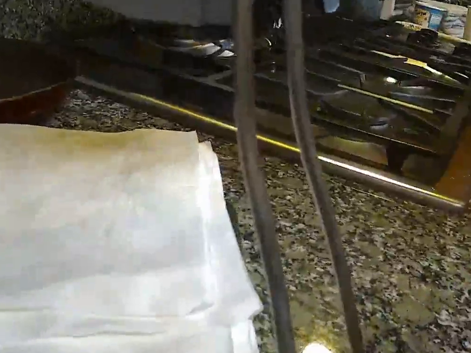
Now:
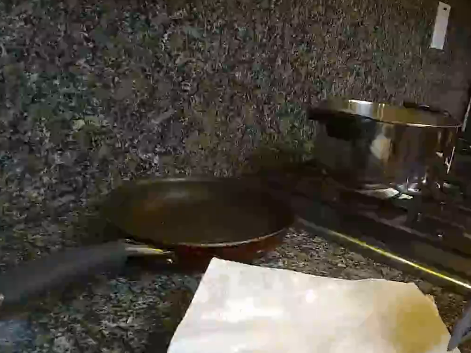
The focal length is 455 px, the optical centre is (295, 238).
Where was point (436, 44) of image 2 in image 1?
out of view
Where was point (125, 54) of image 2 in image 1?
out of view
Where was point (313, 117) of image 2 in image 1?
out of view
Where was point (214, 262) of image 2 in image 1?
out of view
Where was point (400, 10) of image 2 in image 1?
out of view
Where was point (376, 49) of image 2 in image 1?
out of view
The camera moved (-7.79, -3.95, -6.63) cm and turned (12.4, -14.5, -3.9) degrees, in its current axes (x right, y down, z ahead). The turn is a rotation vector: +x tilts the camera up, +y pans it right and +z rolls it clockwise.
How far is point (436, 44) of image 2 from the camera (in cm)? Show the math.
Same point in image 1: out of view, so can't triangulate
Estimated depth ~ 114.5 cm
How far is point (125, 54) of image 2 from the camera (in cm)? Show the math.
Same point in image 1: out of view, so can't triangulate
Estimated depth ~ 52.0 cm
